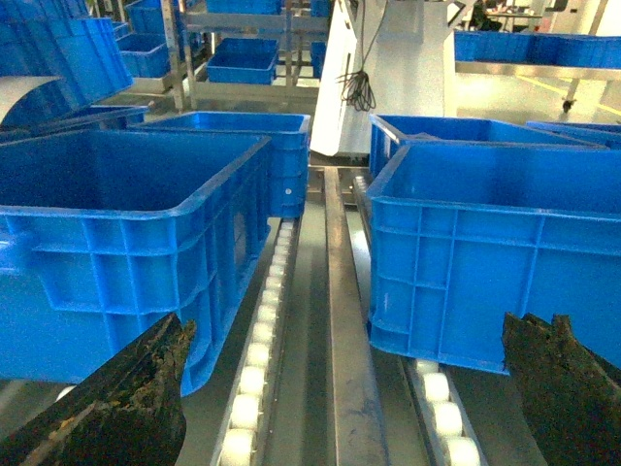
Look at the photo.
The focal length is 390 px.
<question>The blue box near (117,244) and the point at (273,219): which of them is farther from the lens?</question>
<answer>the point at (273,219)</answer>
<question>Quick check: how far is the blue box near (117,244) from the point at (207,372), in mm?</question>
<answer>141 mm</answer>
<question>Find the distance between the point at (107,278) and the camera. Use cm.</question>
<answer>27.9 cm</answer>
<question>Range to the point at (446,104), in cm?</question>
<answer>135.8 cm</answer>
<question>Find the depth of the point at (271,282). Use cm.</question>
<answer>53.7 cm</answer>
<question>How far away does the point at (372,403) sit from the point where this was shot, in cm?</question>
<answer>30.3 cm</answer>
